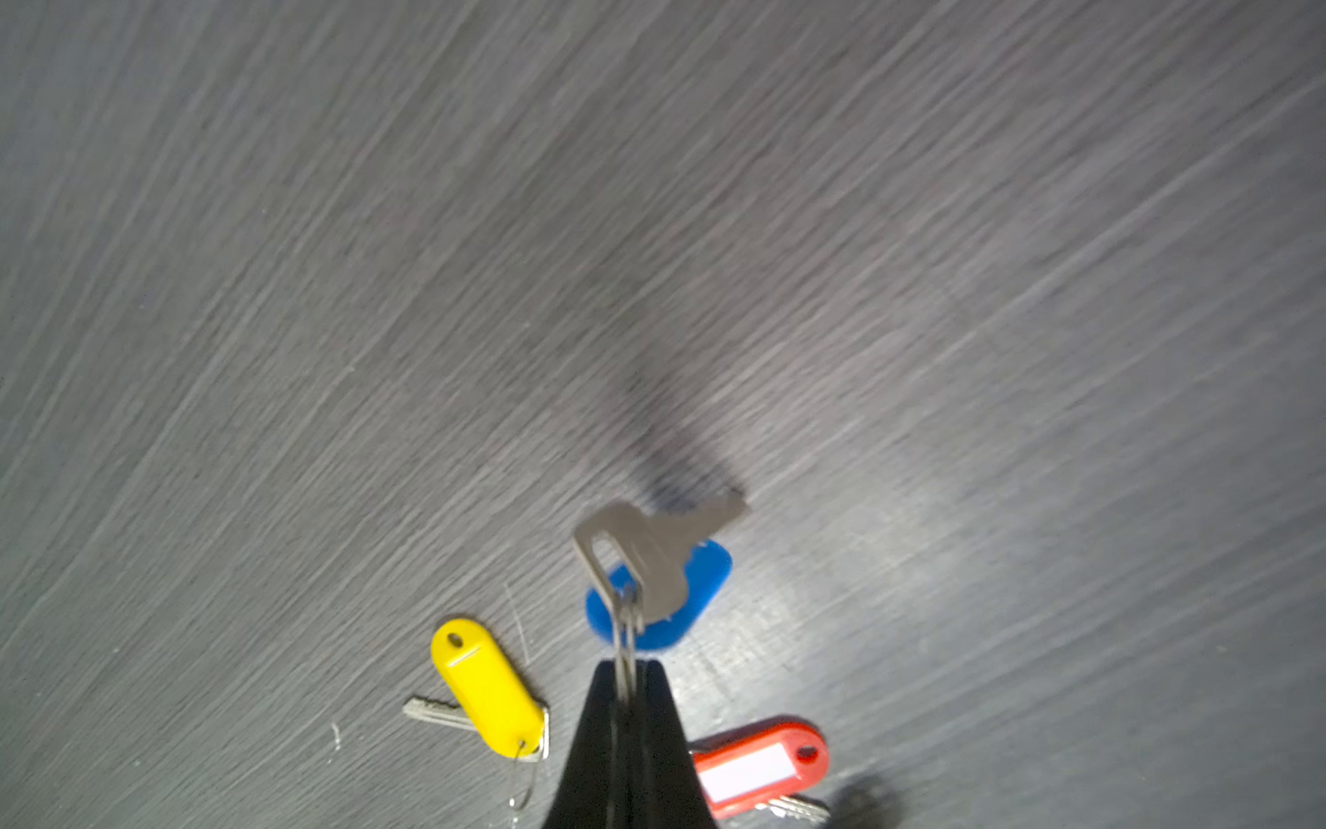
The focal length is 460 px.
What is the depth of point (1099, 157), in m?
0.097
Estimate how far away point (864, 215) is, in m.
0.106
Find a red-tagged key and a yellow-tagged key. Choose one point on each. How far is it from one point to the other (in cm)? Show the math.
Red-tagged key: pixel (766, 767), depth: about 14.7 cm
Yellow-tagged key: pixel (472, 663), depth: about 15.0 cm
Difference in the image plane: about 9.9 cm
Depth difference = 15.0 - 14.7 = 0.3 cm
Total distance = sqrt(difference in the image plane^2 + depth difference^2) = sqrt(9.9^2 + 0.3^2) = 9.9 cm
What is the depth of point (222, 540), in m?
0.160
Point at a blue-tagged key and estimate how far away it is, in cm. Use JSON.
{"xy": [711, 562], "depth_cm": 12.3}
